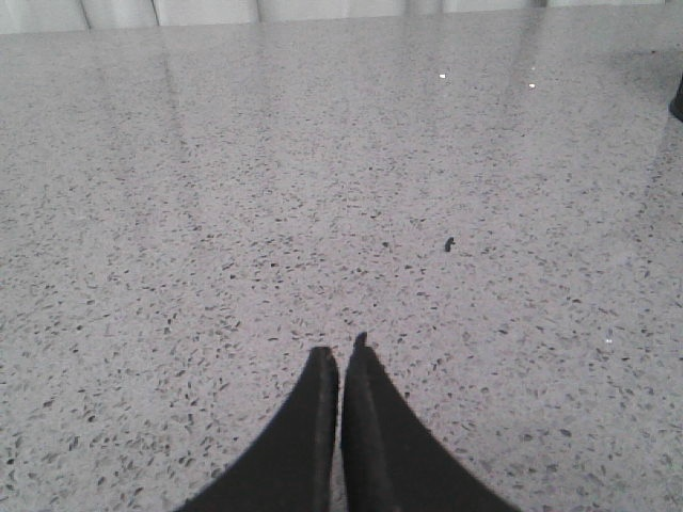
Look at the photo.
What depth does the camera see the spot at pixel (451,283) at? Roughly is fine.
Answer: 0.21 m
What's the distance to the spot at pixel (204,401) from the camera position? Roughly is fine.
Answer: 0.17 m
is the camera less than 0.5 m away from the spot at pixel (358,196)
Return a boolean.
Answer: true
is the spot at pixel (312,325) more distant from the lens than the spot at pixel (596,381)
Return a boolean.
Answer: true
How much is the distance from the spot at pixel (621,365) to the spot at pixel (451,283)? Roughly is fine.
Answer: 0.06 m
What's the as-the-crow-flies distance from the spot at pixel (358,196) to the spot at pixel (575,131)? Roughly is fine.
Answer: 0.15 m
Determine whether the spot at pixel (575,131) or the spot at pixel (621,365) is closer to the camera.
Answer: the spot at pixel (621,365)
